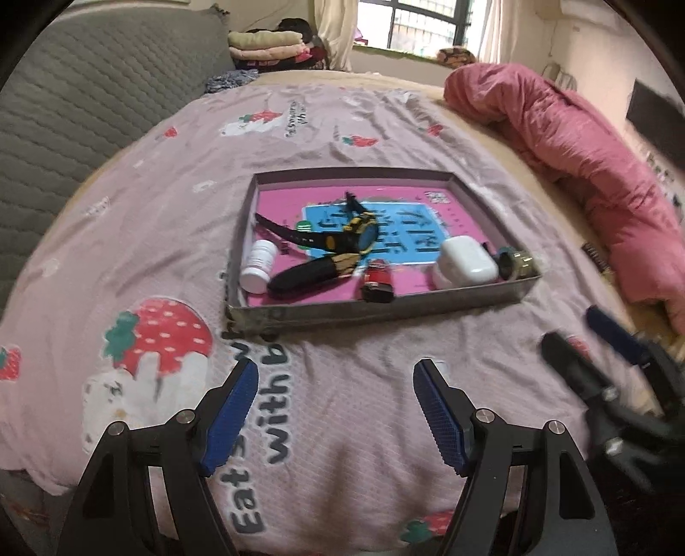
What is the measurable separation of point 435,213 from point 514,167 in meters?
0.467

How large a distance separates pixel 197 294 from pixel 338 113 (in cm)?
58.0

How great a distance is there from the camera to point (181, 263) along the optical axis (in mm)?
248

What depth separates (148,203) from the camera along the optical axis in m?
0.309

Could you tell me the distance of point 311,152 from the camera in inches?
16.31

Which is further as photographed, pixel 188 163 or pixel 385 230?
pixel 188 163

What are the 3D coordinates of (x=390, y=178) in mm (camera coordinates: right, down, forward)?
(77, -170, 360)

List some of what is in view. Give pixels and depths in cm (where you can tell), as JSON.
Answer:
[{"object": "white pill bottle", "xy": [256, 267], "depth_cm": 21.6}, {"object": "black-and-yellow watch", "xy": [342, 235], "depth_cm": 23.8}, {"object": "red lighter", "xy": [379, 282], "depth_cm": 19.3}, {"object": "shallow grey box tray", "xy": [377, 309]}, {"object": "black tube", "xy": [308, 271], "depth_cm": 22.2}, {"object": "white earbud case", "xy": [464, 263], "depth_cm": 21.6}]

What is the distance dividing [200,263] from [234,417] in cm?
21.2

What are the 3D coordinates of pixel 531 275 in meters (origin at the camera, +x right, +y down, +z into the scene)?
(0.211, -0.020, 0.232)

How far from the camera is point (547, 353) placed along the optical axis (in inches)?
3.87

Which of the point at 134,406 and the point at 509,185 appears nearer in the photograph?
the point at 134,406

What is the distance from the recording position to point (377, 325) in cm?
22.9

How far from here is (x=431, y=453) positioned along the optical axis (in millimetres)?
162

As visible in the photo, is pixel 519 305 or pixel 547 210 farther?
pixel 547 210

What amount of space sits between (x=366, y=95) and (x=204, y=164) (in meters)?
0.604

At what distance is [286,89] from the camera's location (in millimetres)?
700

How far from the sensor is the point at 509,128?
65.0cm
